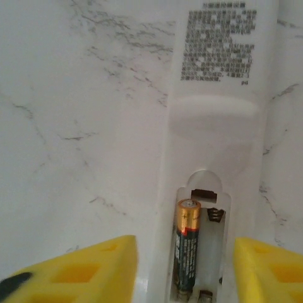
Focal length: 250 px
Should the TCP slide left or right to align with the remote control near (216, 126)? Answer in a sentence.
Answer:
Relative to my fingers, the remote control near (216, 126) is on my right.
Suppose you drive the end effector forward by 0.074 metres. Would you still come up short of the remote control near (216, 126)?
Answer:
No.
